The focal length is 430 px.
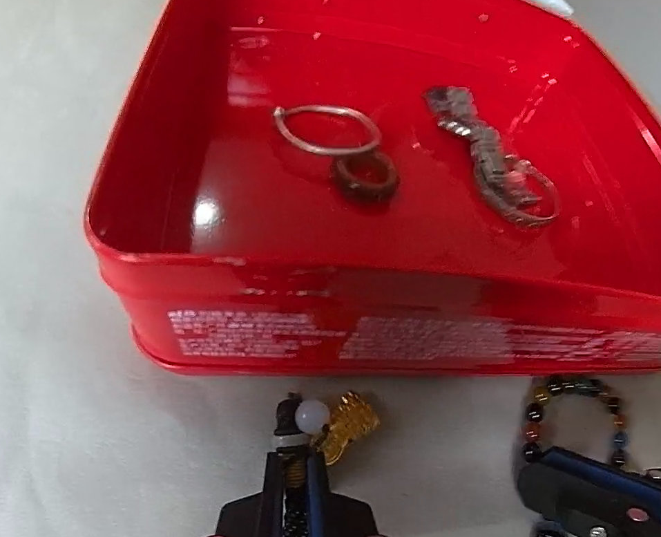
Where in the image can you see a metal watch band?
(487, 161)

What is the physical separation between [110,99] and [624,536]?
275 millimetres

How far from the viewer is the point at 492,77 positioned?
270mm

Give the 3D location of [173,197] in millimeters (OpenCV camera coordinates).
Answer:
(-59, -29, 152)

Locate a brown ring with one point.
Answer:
(362, 177)

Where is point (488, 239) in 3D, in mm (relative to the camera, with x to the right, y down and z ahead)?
(72, -15, 184)

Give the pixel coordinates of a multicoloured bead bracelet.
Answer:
(534, 417)

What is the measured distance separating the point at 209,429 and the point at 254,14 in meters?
0.243

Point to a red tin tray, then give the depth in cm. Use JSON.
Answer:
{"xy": [432, 314], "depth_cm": 9.7}

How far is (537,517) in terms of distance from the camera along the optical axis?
0.404 ft

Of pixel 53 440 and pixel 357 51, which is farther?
pixel 357 51

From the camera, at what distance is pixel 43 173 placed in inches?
6.19

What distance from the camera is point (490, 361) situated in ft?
0.420

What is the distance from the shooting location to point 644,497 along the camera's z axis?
0.299ft

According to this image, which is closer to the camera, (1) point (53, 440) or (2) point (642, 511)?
(2) point (642, 511)

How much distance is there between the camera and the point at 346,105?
21.3 cm

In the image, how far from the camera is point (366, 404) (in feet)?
0.428

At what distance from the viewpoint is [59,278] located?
0.439 feet

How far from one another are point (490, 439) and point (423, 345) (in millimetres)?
55

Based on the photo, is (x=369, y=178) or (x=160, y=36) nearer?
(x=160, y=36)

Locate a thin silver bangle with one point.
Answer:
[325, 129]

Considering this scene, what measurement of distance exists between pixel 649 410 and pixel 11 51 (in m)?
0.447
